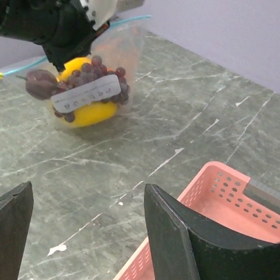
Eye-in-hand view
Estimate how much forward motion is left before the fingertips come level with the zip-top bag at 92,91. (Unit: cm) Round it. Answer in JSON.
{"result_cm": 33}
